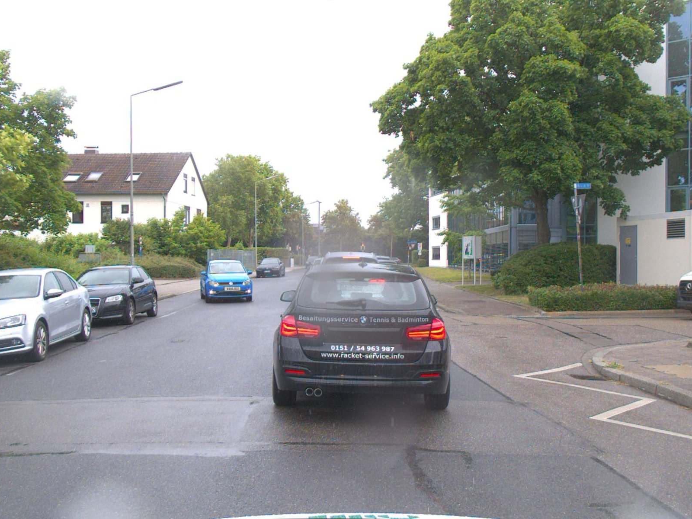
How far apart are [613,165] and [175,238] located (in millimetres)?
31827

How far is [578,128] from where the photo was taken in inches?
1018

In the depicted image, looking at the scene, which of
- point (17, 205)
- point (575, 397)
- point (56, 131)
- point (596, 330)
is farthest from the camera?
point (56, 131)

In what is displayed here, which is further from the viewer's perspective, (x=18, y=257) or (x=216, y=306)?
(x=18, y=257)

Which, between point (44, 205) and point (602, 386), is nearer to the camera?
point (602, 386)

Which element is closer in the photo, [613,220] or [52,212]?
[52,212]

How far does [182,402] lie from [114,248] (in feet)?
141

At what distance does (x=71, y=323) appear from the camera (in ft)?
40.2

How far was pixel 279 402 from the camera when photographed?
20.0 ft

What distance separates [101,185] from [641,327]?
1949 inches

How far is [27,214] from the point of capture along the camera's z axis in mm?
28317

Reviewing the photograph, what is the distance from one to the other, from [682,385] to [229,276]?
18282mm

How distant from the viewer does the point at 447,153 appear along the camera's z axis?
25.9m

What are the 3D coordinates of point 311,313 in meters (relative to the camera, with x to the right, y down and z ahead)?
(-0.31, 0.46, 6.27)

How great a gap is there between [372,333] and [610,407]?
3175 millimetres

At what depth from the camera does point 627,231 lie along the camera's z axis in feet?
88.6

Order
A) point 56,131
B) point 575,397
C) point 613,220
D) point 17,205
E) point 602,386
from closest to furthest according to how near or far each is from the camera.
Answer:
point 575,397 → point 602,386 → point 17,205 → point 56,131 → point 613,220

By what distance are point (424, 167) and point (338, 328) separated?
941 inches

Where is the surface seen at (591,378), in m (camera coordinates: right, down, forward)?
(3.44, 1.59, 9.92)

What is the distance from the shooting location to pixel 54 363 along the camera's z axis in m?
10.6

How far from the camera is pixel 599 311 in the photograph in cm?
2082

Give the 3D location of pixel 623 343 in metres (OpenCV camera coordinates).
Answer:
(5.38, 1.55, 13.71)

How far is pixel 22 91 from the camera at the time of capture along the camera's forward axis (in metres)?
26.6
